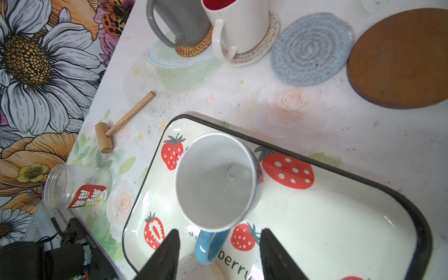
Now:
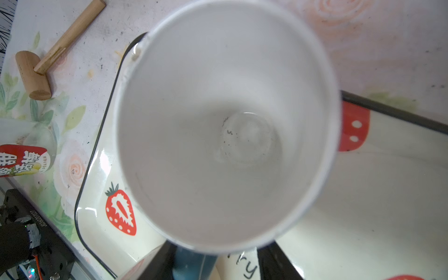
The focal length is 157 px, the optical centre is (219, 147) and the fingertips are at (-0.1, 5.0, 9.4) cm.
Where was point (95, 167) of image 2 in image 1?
[140, 201]
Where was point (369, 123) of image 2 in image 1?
[313, 172]
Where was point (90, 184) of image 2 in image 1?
[135, 213]
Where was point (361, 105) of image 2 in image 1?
[306, 161]
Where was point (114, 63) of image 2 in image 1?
[158, 130]
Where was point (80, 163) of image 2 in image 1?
[127, 198]
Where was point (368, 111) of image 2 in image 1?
[310, 165]
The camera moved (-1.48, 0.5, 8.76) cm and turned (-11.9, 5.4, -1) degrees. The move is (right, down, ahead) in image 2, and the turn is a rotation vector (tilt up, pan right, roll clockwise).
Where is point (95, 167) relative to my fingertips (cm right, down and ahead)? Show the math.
In image 1: (140, 201)
Lens distortion: small
With the camera's turn undone = (140, 201) rotated by (11.9, -5.4, 1) degrees = (124, 167)
Parallax in x = 124 - 95 = 29 px
Pixels from centre = 124 - 219 = -95 px
Depth = (focal length * move right - pixels from centre * move ahead) / parallax = (157 * (-1.48) - (-95) * 8.76) / 29 = (-232.36 - (-832.2)) / 29 = 599.84 / 29 = 20.7 cm
Right of the camera ≈ -16.3 cm
Down from the camera ≈ 2.4 cm
From the fingertips = (right, down, depth) - fingertips = (-16.3, 2.4, 20.7) - (-0.1, 5.0, 9.4) = (-16.2, -2.6, 11.3) cm
Between the fingers? no
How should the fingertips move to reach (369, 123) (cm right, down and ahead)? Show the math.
In image 1: (313, 172)
Lens distortion: small
With the camera's turn undone = (313, 172) rotated by (11.9, -5.4, 1) degrees = (293, 140)
Parallax in x = 293 - 369 = -76 px
Pixels from centre = 293 - 219 = 74 px
Depth = (focal length * move right - pixels from centre * move ahead) / parallax = (157 * (-1.48) - 74 * 8.76) / (-76) = (-232.36 - 648.24) / (-76) = -880.6 / (-76) = 11.6 cm
Right of the camera = (x - centre x) * depth / focal length = (369 - 219) * 11.6 / 157 = 11.1 cm
Down from the camera = (y - centre y) * depth / focal length = (123 - 147) * 11.6 / 157 = -1.8 cm
From the fingertips = (right, down, depth) - fingertips = (11.1, -1.8, 11.6) - (-0.1, 5.0, 9.4) = (11.2, -6.8, 2.2) cm
Between the fingers? no
